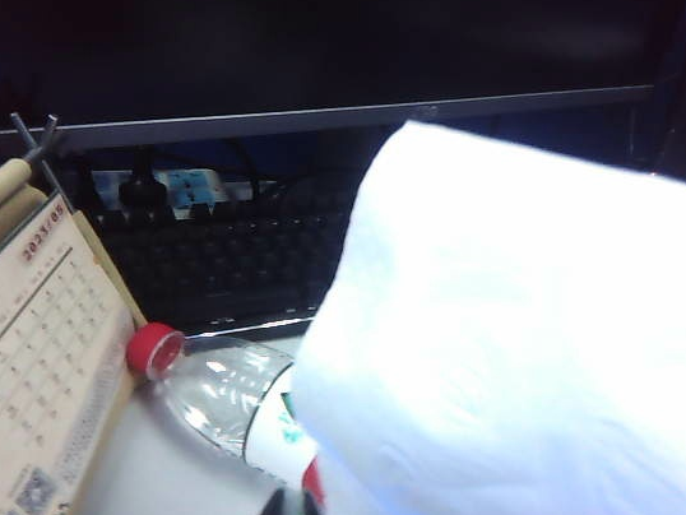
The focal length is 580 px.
The spot at column 105, row 269 — depth?
approximately 34.1 cm
Give the depth of the spot at column 256, row 123 relative to the camera.
approximately 41.2 cm
Where along the depth axis is the spot at column 185, row 357, counting from the camera?
approximately 36.1 cm
